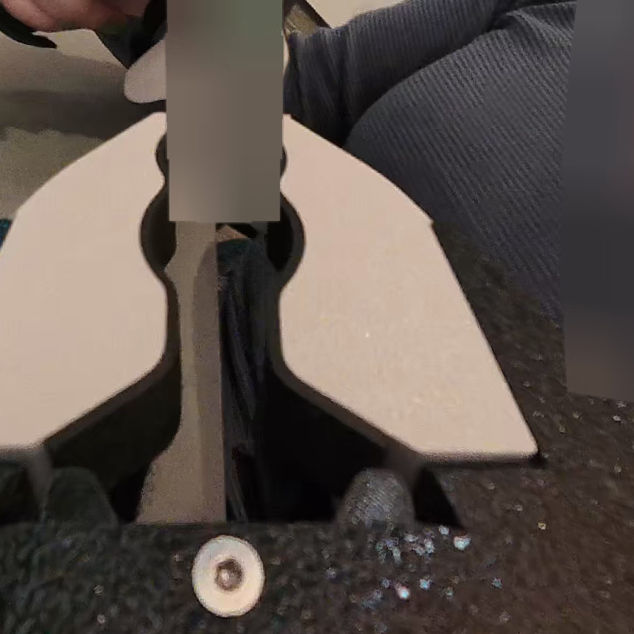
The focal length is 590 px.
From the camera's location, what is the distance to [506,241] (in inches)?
11.95

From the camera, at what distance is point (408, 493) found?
71mm

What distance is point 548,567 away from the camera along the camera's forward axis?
0.214 ft

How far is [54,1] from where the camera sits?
19.3 cm

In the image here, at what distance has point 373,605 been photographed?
0.06m

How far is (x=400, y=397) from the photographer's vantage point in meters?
0.07

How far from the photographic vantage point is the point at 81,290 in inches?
3.13

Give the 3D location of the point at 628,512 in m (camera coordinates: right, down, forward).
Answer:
(0.029, 0.017, 0.070)

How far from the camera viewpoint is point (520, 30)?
13.60 inches

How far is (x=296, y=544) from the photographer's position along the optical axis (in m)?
0.06
